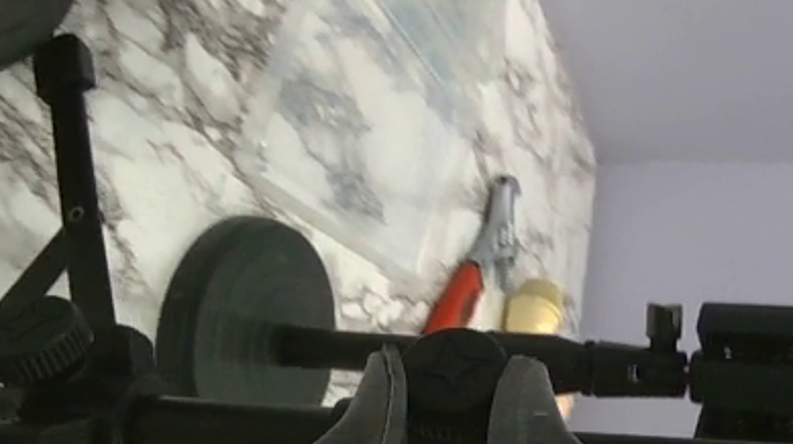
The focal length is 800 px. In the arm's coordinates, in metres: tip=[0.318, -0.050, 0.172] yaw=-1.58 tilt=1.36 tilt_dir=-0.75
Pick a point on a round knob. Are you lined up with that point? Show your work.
Round knob: at (29, 345)
Spot straight below the gripper: (78, 354)
Offset right in the picture ≈ -0.011 m
Offset up in the picture ≈ 0.003 m
Picture right, in the arm's axes = (cos(yaw), sin(yaw)) = (cos(-1.58), sin(-1.58)) = (-0.009, -1.000)
Picture up, in the arm's axes = (-sin(yaw), cos(yaw)) = (1.000, -0.009)
Move = offset right × picture right + offset up × picture up = -0.011 × (-0.009, -1.000) + 0.003 × (1.000, -0.009) = (0.003, 0.011) m
Goal = tip + move = (0.318, -0.050) + (0.003, 0.011) = (0.321, -0.039) m
Length of the move = √(0.003² + 0.011²) = 0.011 m
Lined up (within 0.02 m)? 0.011 < 0.02, so yes
